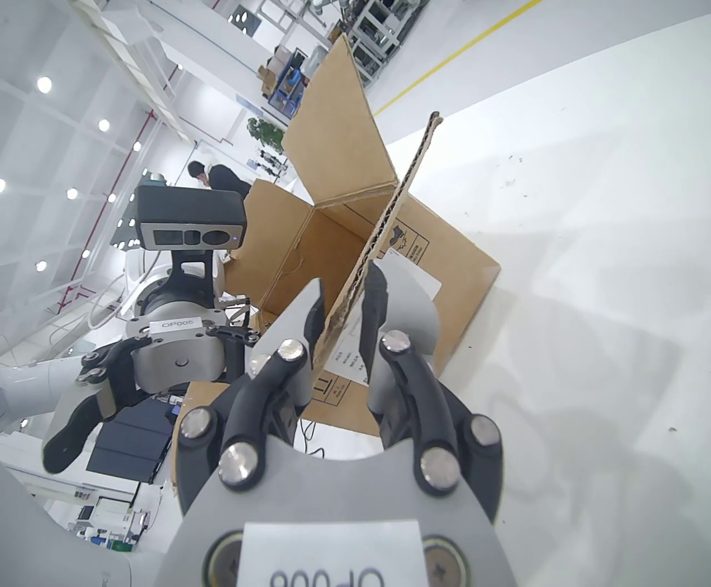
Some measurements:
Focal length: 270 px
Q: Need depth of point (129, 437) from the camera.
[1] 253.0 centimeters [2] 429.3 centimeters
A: [2]
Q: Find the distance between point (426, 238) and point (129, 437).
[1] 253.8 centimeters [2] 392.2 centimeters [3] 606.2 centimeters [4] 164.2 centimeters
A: [3]
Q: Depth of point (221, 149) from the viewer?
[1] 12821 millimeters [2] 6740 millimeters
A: [2]
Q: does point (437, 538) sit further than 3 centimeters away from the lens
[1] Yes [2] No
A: [1]
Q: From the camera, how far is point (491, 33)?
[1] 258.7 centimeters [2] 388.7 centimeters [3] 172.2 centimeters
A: [3]
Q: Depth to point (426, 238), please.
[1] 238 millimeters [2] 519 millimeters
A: [1]
